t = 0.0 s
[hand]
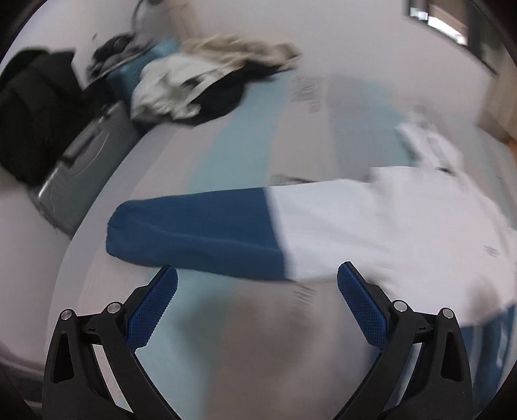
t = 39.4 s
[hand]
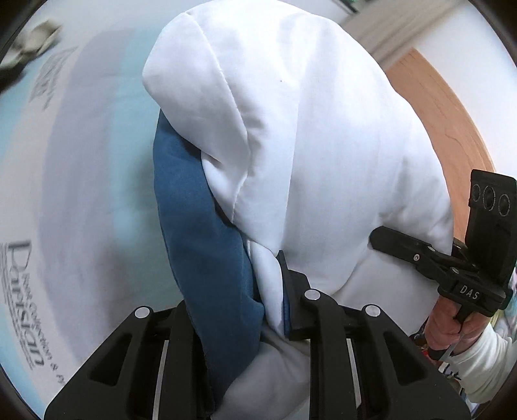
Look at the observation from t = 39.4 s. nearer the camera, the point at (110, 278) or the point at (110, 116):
The point at (110, 278).
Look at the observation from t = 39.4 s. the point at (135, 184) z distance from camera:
0.282 m.
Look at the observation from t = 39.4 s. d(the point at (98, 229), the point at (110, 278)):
0.077 m.
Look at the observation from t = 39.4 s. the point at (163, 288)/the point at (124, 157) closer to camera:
The point at (163, 288).
